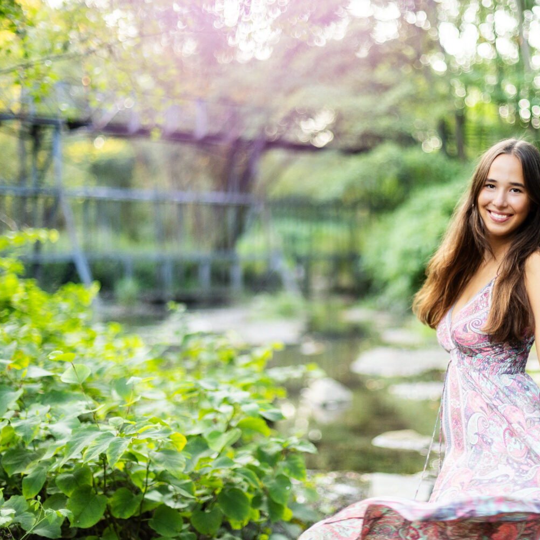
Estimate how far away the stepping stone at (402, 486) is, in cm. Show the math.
Edge pixels: (362, 475), (434, 481)
Actual size: about 42.3 cm
Size in the image = sqrt((434 - 362)^2 + (481 - 475)^2) = 72 px
Focal length: about 560 px
Depth = focal length * actual size / size in the image = 560 * 42.3 / 72 = 329.0 cm
